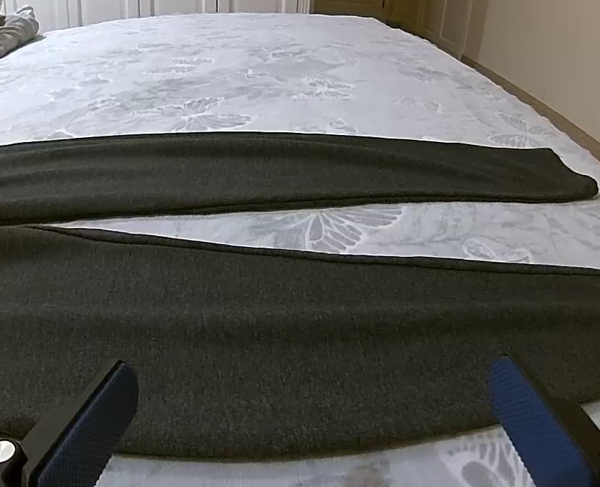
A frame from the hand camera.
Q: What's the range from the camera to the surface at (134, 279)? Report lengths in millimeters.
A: 268 millimeters
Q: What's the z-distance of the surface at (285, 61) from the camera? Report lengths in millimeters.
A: 762 millimeters
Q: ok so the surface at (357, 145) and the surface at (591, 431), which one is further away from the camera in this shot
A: The surface at (357, 145)
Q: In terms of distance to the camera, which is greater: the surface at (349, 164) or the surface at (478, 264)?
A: The surface at (349, 164)
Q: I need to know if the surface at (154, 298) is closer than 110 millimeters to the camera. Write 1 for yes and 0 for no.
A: 0
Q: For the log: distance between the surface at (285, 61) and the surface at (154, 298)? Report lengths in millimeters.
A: 635 millimeters
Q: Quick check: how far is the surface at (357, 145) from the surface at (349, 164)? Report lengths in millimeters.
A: 36 millimeters
